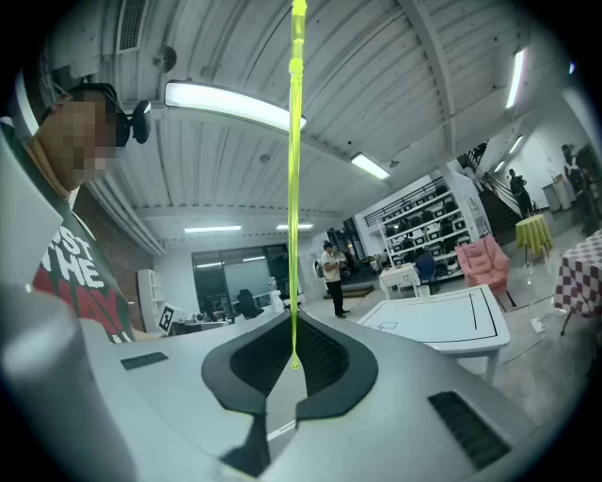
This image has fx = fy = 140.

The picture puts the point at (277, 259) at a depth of 5.4 metres.
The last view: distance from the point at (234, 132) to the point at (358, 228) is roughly 6.0 metres
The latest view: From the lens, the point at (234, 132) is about 1.3 metres away.
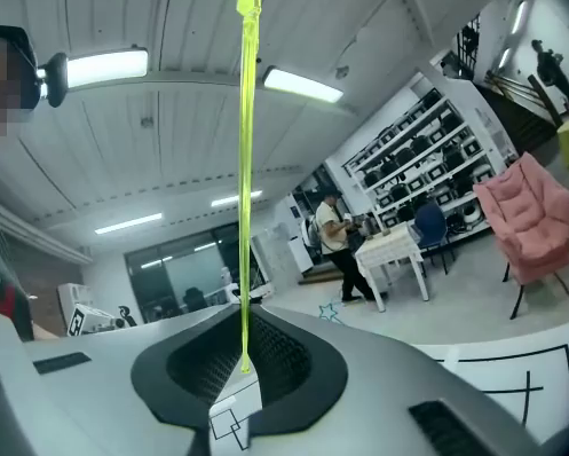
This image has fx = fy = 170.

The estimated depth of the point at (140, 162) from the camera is 1.7 metres.
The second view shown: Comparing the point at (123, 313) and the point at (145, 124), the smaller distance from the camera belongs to the point at (145, 124).
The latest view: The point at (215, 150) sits 2.3 metres from the camera.
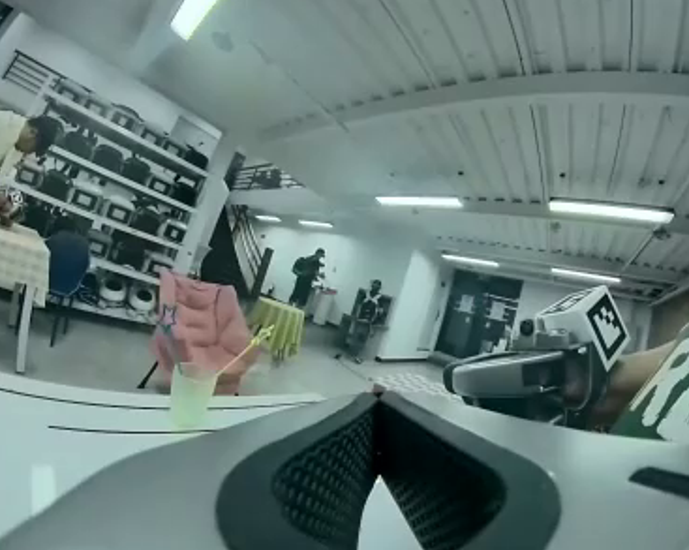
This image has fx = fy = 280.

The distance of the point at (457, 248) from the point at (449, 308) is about 1.2 metres.
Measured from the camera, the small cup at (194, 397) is 0.4 metres away.
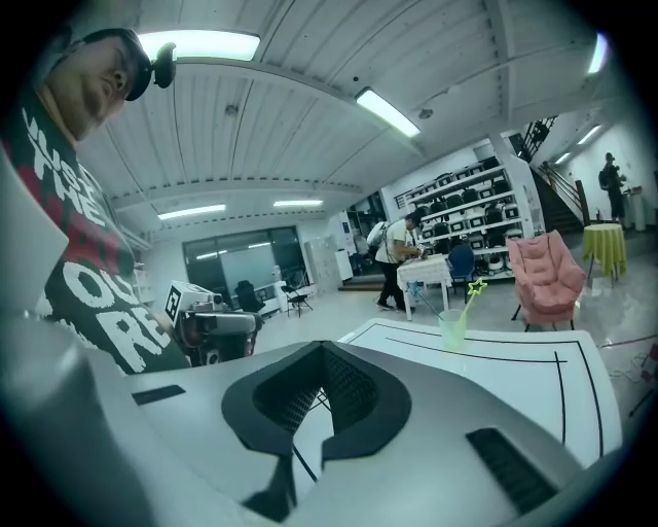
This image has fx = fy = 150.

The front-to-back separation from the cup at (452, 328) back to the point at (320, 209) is 4.6 metres.
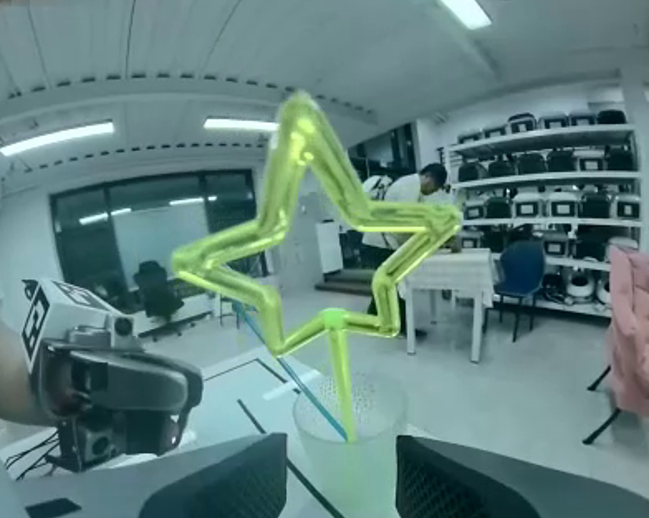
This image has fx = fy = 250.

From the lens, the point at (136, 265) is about 3.7 metres away.
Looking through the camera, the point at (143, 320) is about 3.4 metres away.
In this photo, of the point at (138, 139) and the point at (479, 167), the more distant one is the point at (138, 139).
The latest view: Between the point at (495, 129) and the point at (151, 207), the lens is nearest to the point at (495, 129).
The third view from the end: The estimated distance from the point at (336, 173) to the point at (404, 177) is 1.2 metres.
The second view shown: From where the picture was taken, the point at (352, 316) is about 2.1 metres away.
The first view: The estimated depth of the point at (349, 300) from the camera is 4.0 metres.
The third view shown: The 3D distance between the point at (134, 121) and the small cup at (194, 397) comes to 3.2 metres.
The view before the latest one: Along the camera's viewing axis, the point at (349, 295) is 4.2 metres out.
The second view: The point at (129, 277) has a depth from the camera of 3.2 metres.
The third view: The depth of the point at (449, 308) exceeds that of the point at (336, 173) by 0.9 metres.
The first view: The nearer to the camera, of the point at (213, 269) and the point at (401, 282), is the point at (401, 282).
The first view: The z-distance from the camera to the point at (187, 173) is 1.6 metres.
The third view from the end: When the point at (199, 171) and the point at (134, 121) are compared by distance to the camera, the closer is the point at (134, 121).
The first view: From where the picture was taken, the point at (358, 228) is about 6.2 metres away.
